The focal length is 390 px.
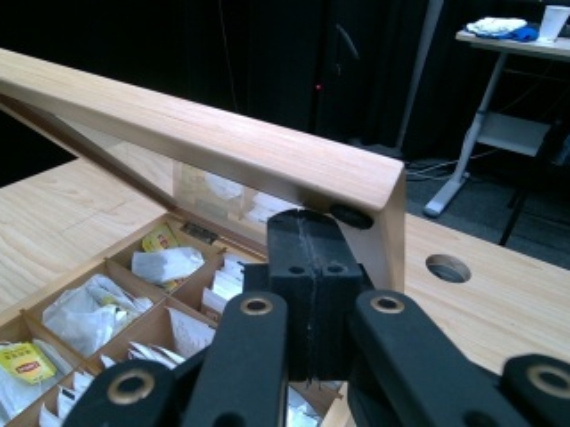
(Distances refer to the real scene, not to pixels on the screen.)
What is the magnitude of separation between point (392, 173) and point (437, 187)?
2.111 m

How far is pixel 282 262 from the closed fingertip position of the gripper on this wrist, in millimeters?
31

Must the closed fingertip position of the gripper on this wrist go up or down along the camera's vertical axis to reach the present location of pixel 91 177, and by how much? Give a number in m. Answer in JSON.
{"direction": "up", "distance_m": 0.060}

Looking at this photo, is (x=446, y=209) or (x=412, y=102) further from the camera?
(x=412, y=102)

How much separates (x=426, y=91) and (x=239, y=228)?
213.3cm

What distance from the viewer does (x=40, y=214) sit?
469 millimetres

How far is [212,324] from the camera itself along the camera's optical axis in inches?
10.42

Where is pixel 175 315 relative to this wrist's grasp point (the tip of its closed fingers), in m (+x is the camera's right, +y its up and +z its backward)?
(-0.083, -0.068, -0.164)

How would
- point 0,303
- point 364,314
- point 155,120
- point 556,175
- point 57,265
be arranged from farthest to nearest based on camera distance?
point 556,175 → point 57,265 → point 0,303 → point 155,120 → point 364,314

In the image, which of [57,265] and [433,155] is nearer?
[57,265]

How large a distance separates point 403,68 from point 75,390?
7.568 feet

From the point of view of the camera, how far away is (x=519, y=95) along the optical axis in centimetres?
201.1

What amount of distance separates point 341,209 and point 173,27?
4.243ft

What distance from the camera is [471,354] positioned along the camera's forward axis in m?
0.355

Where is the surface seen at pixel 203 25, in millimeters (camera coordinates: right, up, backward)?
(-274, 636, -1293)

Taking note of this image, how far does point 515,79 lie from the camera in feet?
6.526

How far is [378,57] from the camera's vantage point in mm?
2224

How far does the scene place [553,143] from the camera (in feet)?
4.946

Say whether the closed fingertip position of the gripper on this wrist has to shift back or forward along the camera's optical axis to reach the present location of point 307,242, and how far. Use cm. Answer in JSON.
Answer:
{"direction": "back", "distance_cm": 2.3}

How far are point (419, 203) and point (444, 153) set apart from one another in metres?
0.631

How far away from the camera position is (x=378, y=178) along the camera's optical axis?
8.3cm

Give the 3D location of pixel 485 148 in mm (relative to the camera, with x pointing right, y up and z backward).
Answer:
(1123, 366, -2221)

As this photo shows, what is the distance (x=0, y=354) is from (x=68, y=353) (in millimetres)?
42

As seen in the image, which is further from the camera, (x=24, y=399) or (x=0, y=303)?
(x=0, y=303)

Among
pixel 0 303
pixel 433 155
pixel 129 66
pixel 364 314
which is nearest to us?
pixel 364 314

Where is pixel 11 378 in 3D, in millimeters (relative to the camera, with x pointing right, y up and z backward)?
(-165, -100, -225)

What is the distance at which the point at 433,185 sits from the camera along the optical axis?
81.42 inches
